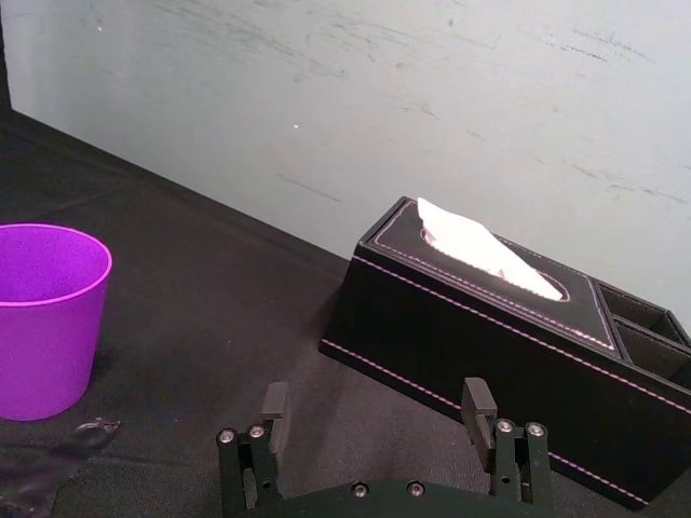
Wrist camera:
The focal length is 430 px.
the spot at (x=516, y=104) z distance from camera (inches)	22.1
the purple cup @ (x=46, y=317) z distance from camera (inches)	6.8
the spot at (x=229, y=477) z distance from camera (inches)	5.6
